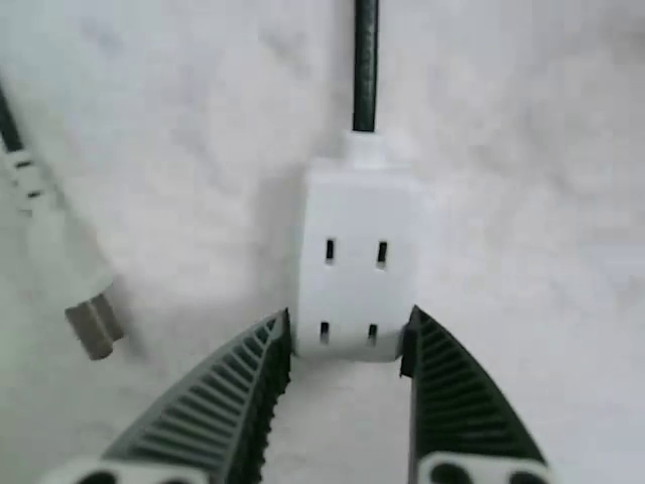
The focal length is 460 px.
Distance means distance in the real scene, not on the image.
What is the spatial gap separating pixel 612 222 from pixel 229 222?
0.299 ft

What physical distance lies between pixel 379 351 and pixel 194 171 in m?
0.06

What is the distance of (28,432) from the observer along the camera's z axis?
0.14 metres

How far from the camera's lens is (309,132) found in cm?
9.9

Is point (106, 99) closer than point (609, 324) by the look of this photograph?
Yes

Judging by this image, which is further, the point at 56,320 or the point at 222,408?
the point at 56,320

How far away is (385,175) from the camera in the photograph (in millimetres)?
102

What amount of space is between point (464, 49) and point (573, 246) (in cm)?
5.6

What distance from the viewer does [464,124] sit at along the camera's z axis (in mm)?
98

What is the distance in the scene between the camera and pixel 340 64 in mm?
93

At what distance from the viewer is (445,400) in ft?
0.30

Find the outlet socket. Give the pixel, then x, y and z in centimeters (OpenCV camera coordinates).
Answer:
(355, 252), at (1.0, 0.4, 11.1)

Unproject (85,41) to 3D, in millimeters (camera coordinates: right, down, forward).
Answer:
(-45, -39, 92)

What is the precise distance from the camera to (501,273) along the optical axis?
0.12 m

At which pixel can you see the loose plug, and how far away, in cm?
(91, 323), 11.9 cm

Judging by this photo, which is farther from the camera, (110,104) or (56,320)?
(56,320)

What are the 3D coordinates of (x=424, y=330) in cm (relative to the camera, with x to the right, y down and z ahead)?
(2.8, 2.3, 11.4)

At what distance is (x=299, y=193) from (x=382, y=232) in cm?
2.2

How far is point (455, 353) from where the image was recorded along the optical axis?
0.10m
